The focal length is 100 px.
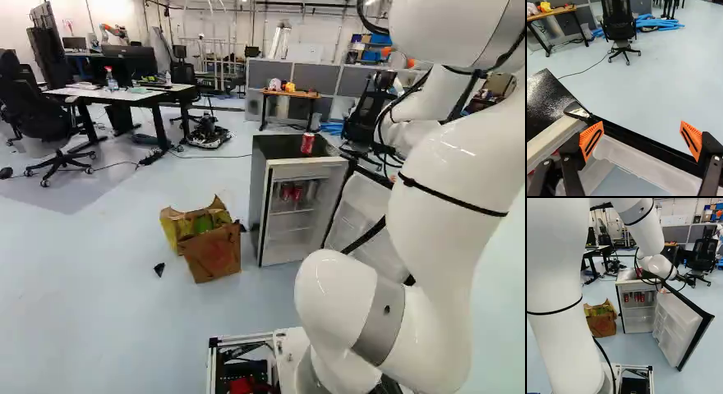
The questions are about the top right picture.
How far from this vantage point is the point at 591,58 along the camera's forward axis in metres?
2.164

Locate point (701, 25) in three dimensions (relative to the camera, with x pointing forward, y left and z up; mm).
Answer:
(2629, -2272, 2192)

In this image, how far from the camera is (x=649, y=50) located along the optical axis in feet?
6.799

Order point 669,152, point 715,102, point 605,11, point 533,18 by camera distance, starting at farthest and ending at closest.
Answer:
point 533,18, point 605,11, point 715,102, point 669,152

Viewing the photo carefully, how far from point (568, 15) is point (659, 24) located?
85.99 inches

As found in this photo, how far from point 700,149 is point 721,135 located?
1225mm

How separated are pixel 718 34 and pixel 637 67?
2.420m

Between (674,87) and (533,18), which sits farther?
(533,18)

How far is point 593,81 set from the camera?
169.6cm

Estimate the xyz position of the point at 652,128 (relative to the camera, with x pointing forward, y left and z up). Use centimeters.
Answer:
(104.3, -30.3, -33.6)

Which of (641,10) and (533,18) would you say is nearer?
(533,18)

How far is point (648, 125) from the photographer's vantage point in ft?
3.501

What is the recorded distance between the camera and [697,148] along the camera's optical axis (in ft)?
0.357

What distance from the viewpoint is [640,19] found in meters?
2.681

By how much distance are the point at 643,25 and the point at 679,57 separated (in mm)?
1508

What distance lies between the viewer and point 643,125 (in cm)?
107.4

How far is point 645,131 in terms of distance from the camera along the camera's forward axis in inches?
40.74

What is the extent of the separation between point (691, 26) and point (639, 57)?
7.237 ft

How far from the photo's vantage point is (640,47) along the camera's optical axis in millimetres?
2208

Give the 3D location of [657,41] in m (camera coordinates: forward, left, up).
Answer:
(2.294, -0.790, 1.355)

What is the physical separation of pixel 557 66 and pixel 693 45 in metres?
2.865

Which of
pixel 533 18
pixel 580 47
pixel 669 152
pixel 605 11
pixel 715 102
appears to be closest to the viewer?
pixel 669 152

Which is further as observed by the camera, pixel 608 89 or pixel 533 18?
pixel 533 18
